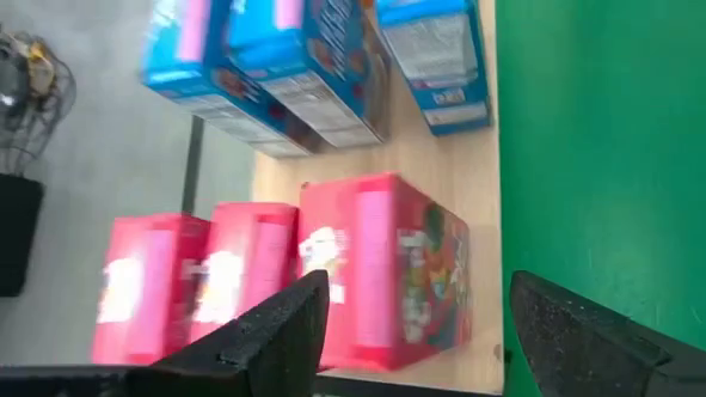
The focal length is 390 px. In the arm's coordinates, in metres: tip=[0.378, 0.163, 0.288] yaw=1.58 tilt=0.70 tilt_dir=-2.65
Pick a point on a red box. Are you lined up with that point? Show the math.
Red box: pixel (155, 255)
Going straight down, the gripper lands at: (489, 305)
Error right in the image ≈ -0.130 m
Error up in the image ≈ 0.019 m
Image right, in the arm's axes = (cos(yaw), sin(yaw)) = (cos(1.58), sin(1.58)) = (-0.009, 1.000)
Image up, in the arm's axes = (-sin(yaw), cos(yaw)) = (-1.000, -0.009)
Move = error right · image right + error up · image up = -0.130 · (-0.009, 1.000) + 0.019 · (-1.000, -0.009) = (-0.018, -0.130) m
New position = tip + move = (0.378, 0.163) + (-0.018, -0.130) = (0.360, 0.033) m
Distance to move = √((-0.018)² + (-0.130)²) = 0.131 m
Lined up (within 0.02 m)? 0.131 ≥ 0.02, so no
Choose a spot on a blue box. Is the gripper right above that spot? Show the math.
Blue box: pixel (431, 28)
Going straight down, the gripper lands at: (489, 305)
Error right in the image ≈ 0.000 m
Error up in the image ≈ 0.108 m
Image right, in the arm's axes = (cos(yaw), sin(yaw)) = (cos(1.58), sin(1.58)) = (-0.009, 1.000)
Image up, in the arm's axes = (-sin(yaw), cos(yaw)) = (-1.000, -0.009)
Move = error right · image right + error up · image up = 0.000 · (-0.009, 1.000) + 0.108 · (-1.000, -0.009) = (-0.108, -0.001) m
New position = tip + move = (0.378, 0.163) + (-0.108, -0.001) = (0.270, 0.162) m
Distance to move = √((-0.108)² + (-0.001)²) = 0.108 m
Lined up (within 0.02 m)? 0.108 ≥ 0.02, so no
